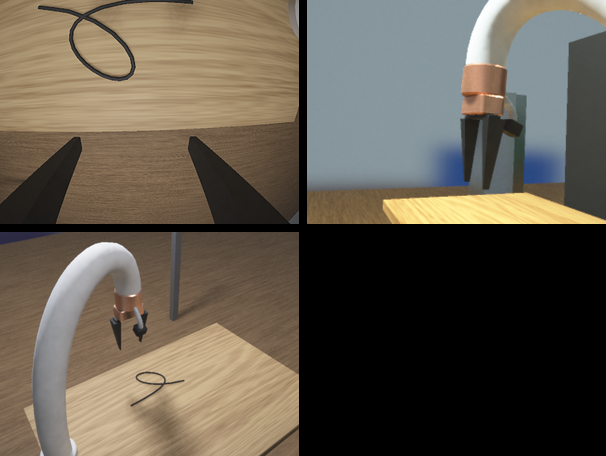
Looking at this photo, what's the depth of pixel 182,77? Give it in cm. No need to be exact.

21

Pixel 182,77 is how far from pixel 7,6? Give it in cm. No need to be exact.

28

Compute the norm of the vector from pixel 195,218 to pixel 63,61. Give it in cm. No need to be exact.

227

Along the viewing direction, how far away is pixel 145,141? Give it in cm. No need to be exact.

121

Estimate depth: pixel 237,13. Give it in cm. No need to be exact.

18

